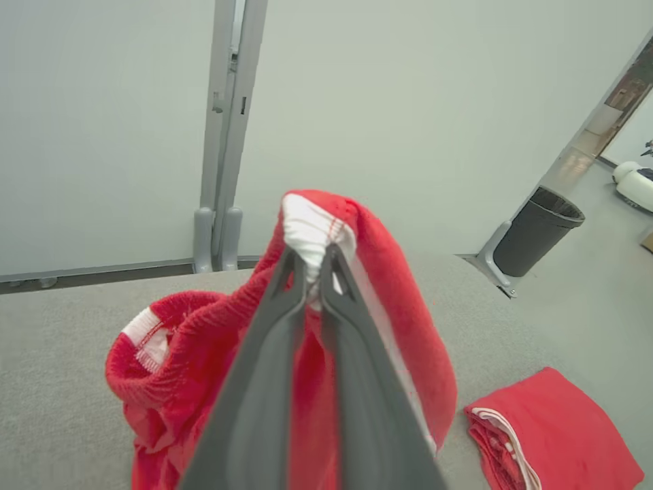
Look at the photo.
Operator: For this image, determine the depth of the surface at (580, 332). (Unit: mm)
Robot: Somewhere near 1330 mm.
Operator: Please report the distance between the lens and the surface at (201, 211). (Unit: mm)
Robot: Its depth is about 751 mm.
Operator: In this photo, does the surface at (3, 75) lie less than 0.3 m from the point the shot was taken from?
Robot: no
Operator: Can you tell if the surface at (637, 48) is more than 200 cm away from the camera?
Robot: no
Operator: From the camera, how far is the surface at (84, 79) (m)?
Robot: 0.490 m from the camera.
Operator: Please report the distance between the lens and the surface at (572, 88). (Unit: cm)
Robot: Roughly 91.2 cm.
